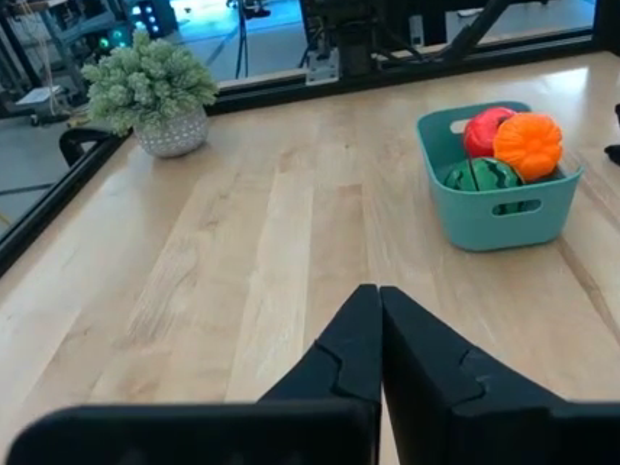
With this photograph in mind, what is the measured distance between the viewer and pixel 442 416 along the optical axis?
6.1 cm

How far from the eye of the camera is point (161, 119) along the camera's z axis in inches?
22.22

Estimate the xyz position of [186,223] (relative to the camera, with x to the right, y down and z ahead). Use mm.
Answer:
(-122, -9, 475)

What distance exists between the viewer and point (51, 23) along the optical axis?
4.10 meters

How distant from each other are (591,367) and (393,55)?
56.7 centimetres

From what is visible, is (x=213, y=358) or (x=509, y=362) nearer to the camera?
(x=509, y=362)

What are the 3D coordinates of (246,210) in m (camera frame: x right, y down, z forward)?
(-0.062, -0.022, 0.472)

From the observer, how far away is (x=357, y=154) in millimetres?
528

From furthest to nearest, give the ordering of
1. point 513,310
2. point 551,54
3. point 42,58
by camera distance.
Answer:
point 42,58, point 551,54, point 513,310

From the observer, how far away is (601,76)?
57.4 cm

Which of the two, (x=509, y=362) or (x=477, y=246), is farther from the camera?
(x=477, y=246)

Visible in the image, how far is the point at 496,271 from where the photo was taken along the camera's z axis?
1.072ft

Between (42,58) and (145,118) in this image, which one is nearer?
(145,118)

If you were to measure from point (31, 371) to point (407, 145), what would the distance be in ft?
1.33

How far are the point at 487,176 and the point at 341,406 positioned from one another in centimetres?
31.6

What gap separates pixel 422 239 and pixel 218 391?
7.57 inches

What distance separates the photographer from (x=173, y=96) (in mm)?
563

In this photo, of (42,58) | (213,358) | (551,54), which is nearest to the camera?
(213,358)

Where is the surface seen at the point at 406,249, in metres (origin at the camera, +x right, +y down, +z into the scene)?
(0.077, 0.014, 0.369)

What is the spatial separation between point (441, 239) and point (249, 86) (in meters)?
0.50

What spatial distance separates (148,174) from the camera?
59.8cm

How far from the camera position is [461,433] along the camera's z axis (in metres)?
0.06

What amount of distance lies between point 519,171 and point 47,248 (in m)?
0.46
